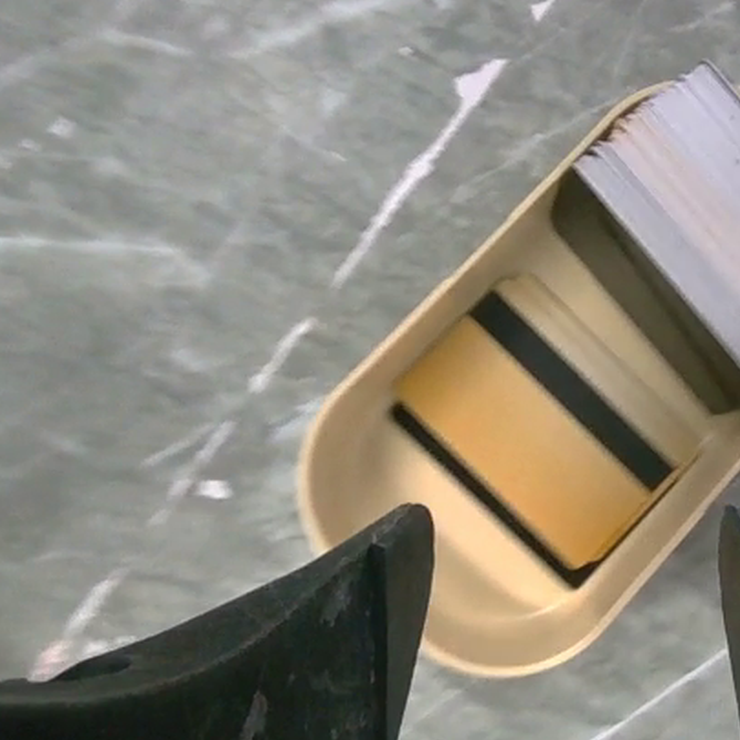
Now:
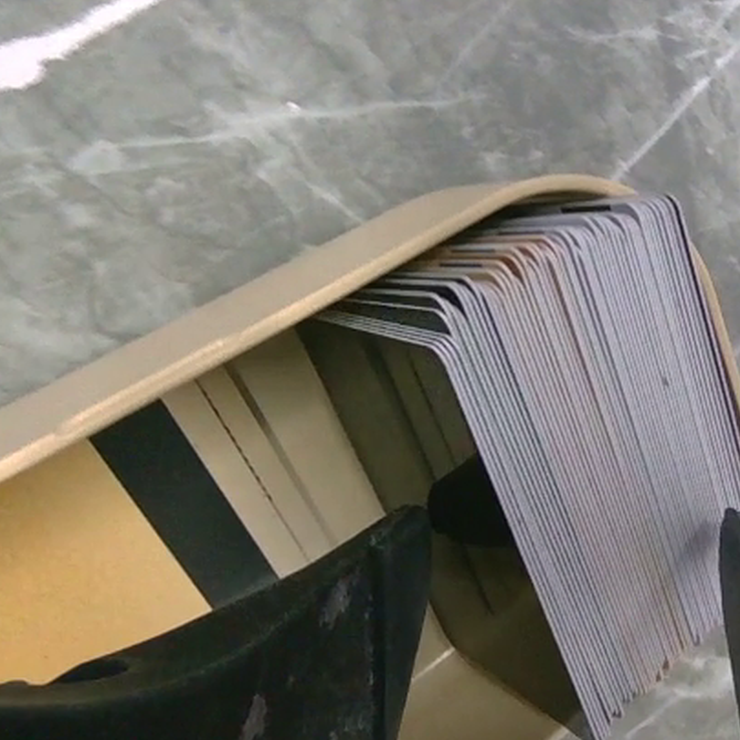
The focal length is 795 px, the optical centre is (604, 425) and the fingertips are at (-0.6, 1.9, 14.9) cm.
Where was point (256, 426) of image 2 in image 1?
[556, 306]
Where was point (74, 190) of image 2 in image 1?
[456, 211]
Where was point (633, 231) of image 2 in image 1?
[683, 86]
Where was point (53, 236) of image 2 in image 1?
[453, 235]
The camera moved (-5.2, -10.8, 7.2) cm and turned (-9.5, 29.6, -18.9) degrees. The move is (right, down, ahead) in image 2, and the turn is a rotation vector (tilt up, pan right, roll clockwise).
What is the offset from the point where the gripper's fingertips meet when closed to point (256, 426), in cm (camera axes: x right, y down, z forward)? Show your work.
In image 1: (556, 306)
Lens distortion: small
Corrected for the turn = (556, 306) rotated by (9.5, -29.6, 18.9) degrees = (162, 42)
Parallax in y = 42 - 426 = -384 px
Pixels from centre = 42 - 425 = -383 px
Depth = (focal length × move down - pixels from centre × move ahead) / parallax = (795 × (-10.8) - (-383) × 7.2) / (-384) = (-8586 - (-2757.6)) / (-384) = -5828.4 / (-384) = 15.2 cm
Right of the camera = (x - centre x) × depth / focal length = (256 - 604) × 15.2 / 795 = -6.7 cm
Down from the camera = (y - centre y) × depth / focal length = (426 - 425) × 15.2 / 795 = 0.0 cm
From the fingertips = (right, down, depth) - fingertips = (-6.7, 0.0, 15.2) - (-0.6, 1.9, 14.9) = (-6.1, -1.9, 0.3) cm
Between the fingers? no
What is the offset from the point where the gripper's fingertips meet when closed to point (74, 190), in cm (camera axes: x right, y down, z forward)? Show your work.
In image 1: (456, 211)
Lens distortion: small
Corrected for the turn = (456, 211) rotated by (9.5, -29.6, 18.9) degrees = (54, -151)
Parallax in y = -151 - 190 = -341 px
Pixels from centre = -151 - 425 = -576 px
Depth = (focal length × move down - pixels from centre × move ahead) / parallax = (795 × (-10.8) - (-576) × 7.2) / (-341) = (-8586 - (-4147.2)) / (-341) = -4438.8 / (-341) = 13.0 cm
Right of the camera = (x - centre x) × depth / focal length = (74 - 604) × 13.0 / 795 = -8.7 cm
Down from the camera = (y - centre y) × depth / focal length = (190 - 425) × 13.0 / 795 = -3.8 cm
From the fingertips = (right, down, depth) - fingertips = (-8.7, -3.8, 13.0) - (-0.6, 1.9, 14.9) = (-8.1, -5.7, -1.9) cm
Between the fingers? no
